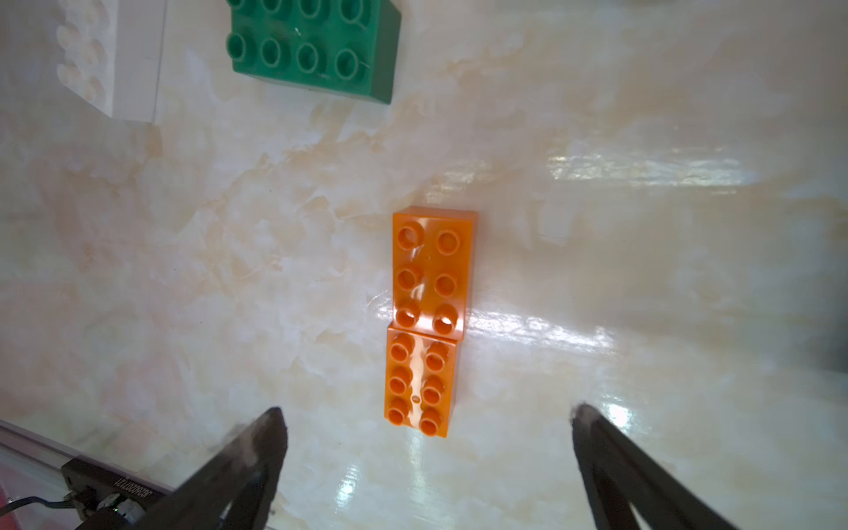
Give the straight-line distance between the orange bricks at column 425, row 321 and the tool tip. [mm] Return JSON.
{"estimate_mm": 39}
